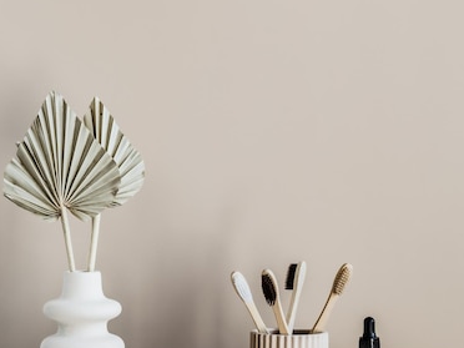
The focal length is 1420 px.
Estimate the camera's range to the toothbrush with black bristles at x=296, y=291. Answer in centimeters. 132 cm.
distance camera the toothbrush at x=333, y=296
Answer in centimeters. 132 cm.
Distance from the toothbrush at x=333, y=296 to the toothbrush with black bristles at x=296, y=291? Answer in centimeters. 4 cm.
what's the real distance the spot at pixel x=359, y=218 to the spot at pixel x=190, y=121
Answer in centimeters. 20 cm.
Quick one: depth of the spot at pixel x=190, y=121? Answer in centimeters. 143 cm.
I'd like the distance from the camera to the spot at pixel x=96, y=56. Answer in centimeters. 144 cm.
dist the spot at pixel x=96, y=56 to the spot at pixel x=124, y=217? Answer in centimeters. 17 cm.
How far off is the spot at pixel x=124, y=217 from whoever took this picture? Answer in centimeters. 142 cm.
